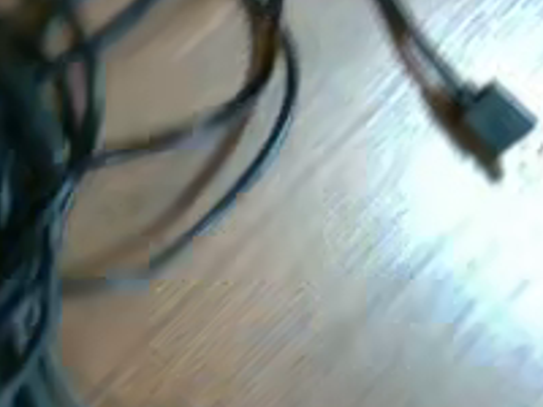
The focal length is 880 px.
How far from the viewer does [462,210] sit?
0.248 meters

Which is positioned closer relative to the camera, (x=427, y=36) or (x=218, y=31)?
(x=218, y=31)

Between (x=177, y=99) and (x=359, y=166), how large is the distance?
0.052m

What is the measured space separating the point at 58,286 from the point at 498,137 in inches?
4.92

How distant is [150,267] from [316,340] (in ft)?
0.161

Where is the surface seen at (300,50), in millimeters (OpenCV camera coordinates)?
(6, -38, 228)

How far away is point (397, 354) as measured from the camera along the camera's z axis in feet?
0.786

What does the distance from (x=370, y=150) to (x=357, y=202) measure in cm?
1.4

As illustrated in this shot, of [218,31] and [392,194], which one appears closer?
[218,31]

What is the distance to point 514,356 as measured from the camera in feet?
0.839

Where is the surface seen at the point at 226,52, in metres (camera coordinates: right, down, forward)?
(-0.012, -0.037, 0.219)

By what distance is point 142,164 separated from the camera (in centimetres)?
21.0

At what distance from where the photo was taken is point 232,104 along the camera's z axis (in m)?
0.219

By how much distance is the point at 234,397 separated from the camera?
22.0cm

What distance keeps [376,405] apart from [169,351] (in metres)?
0.060

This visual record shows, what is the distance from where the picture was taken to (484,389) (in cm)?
25.2

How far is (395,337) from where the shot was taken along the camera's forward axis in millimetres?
239

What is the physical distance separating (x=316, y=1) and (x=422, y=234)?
0.067 metres

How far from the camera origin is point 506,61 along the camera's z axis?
0.835 ft

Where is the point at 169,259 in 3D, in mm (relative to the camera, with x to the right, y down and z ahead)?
(-25, 14, 212)
